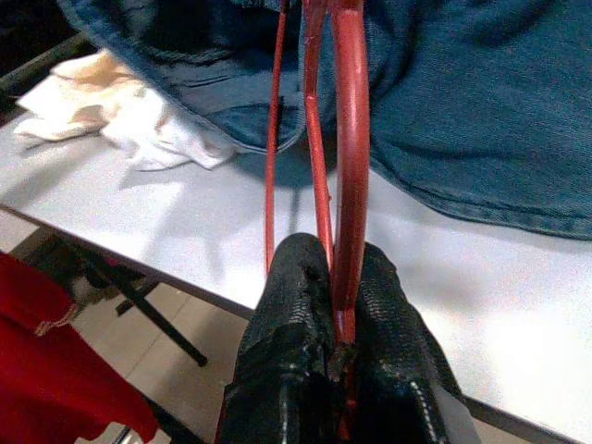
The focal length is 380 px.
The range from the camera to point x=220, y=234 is 23.2cm.
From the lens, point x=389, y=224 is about 19.0cm away.
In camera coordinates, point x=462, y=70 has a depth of 17.0cm.
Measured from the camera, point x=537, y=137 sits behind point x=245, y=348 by 9.6cm.
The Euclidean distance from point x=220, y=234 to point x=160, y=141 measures 11.7cm.
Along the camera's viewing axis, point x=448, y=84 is 17.4cm out.
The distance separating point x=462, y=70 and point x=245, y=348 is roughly 16.2cm.
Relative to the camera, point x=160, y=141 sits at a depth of 30.0cm.
